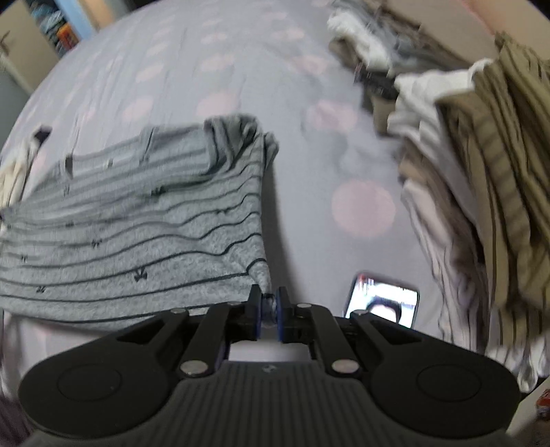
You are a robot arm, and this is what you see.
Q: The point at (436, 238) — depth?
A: 22.1 cm.
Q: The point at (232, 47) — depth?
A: 44.4 cm.
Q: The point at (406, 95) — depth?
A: 19.6 cm.
